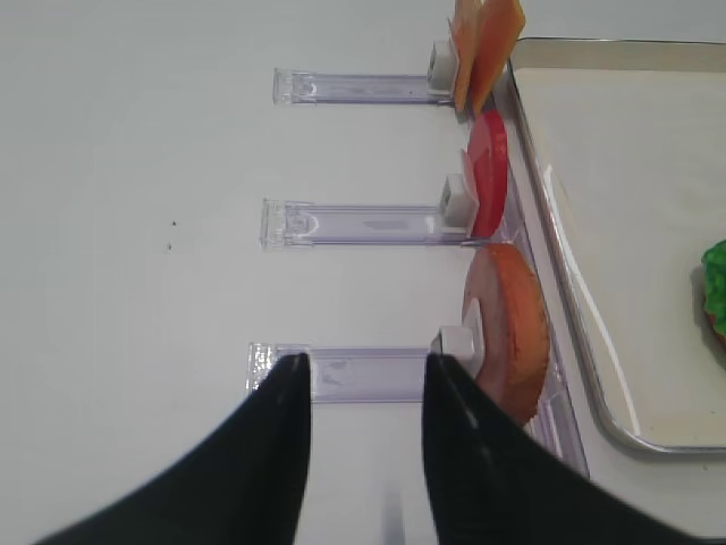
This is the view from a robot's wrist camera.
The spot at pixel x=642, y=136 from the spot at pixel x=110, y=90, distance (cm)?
About 44.4 centimeters.
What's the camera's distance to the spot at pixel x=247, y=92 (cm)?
About 47.7 centimeters.
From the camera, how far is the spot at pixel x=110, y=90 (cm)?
About 47.1 centimeters.
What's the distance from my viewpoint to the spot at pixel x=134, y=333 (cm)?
About 34.2 centimeters.
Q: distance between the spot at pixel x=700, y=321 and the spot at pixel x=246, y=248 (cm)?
About 30.3 centimeters.
